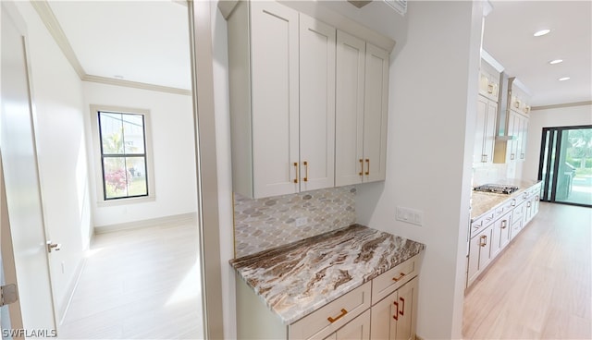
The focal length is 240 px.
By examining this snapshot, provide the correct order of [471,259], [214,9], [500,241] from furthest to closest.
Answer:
[500,241]
[471,259]
[214,9]

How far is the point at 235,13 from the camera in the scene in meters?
1.35

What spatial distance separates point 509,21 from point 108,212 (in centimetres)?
655

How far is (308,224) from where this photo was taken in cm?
193

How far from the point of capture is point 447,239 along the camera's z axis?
5.68 feet

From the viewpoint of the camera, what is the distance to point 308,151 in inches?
59.0

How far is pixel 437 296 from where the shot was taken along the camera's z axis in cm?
181

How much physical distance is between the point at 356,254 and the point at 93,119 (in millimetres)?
5058

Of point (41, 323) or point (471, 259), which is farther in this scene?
point (471, 259)

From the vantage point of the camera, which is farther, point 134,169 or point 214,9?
point 134,169

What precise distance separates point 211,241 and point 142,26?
248 cm

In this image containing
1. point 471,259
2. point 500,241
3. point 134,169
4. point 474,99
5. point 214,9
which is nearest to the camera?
point 214,9

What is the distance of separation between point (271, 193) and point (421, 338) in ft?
5.78

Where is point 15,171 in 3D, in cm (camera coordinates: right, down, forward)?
(-147, 1, 124)

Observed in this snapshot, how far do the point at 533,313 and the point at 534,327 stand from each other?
0.78 ft

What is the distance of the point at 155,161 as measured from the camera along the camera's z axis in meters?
4.92

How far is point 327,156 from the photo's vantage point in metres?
1.59

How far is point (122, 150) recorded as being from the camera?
468cm

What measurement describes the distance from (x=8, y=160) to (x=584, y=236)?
735 cm

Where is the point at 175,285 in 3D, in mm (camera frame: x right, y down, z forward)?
(-1438, 1372, 2816)

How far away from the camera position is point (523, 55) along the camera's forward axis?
3.27 metres

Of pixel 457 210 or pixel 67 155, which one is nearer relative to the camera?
pixel 457 210

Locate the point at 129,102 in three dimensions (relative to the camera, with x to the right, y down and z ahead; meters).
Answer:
(-3.22, -1.32, 4.58)
